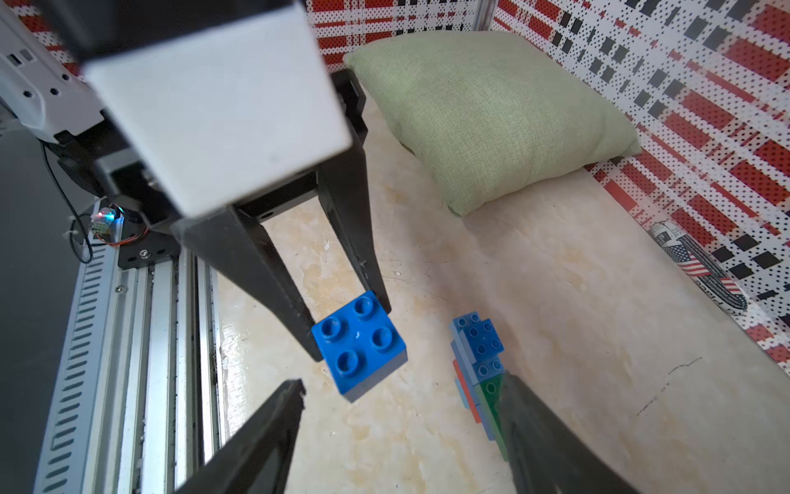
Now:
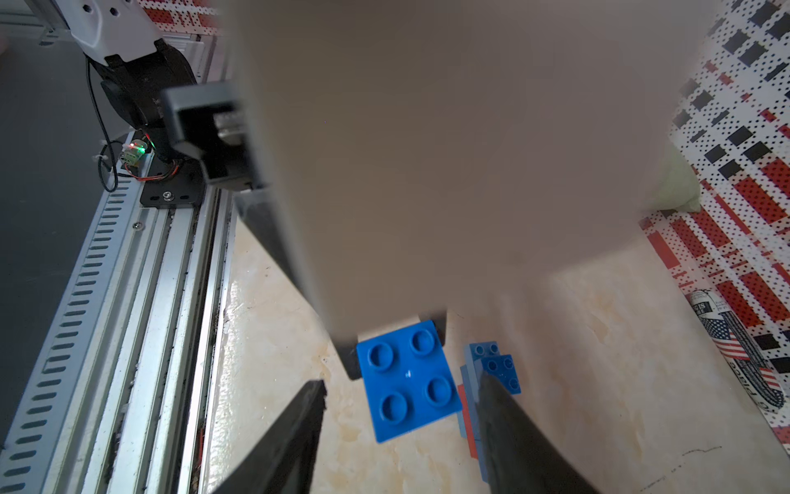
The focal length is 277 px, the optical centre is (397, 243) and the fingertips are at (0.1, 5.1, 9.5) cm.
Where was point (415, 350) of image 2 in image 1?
[358, 314]
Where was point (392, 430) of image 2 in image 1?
[350, 380]
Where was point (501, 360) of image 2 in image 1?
[481, 325]
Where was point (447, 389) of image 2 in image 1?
[388, 334]
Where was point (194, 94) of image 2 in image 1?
[123, 156]
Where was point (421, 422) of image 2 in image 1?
[374, 368]
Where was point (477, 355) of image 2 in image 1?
[460, 327]
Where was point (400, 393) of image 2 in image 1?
[352, 350]
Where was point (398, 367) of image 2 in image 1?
[348, 332]
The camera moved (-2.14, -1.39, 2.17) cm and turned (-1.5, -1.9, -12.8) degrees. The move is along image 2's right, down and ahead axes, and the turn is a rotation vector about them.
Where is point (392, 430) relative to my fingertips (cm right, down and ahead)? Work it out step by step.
In image 1: (350, 380)
Lens distortion: small
With the camera's turn undone = (350, 380) rotated by (1.5, 1.9, 12.8) degrees = (332, 358)
Shift in y = 358 - 430 = -72 px
Pixels from centre = 358 - 243 = 115 px
Depth = (focal length * move down - pixels from centre * move ahead) / shift = (277 * (-1.39) - 115 * 2.17) / (-72) = (-385.03 - 249.55) / (-72) = -634.58 / (-72) = 8.8 cm
Right of the camera ≈ -0.2 cm
Down from the camera ≈ 5.6 cm
Offset = (right, down, depth) - fingertips = (-0.2, 5.6, 8.8) - (0.1, 5.1, 9.5) = (-0.3, 0.5, -0.7) cm
Between the fingers? yes
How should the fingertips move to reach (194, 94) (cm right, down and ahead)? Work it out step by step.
In image 1: (123, 156)
Lens distortion: small, but non-square pixels can throw off triangulation
Depth by eye ≈ 7.8 cm
Right of the camera ≈ -5.7 cm
Down from the camera ≈ -3.9 cm
Offset = (right, down, depth) - fingertips = (-5.7, -3.9, 7.8) - (0.1, 5.1, 9.5) = (-5.8, -9.0, -1.7) cm
Between the fingers? no
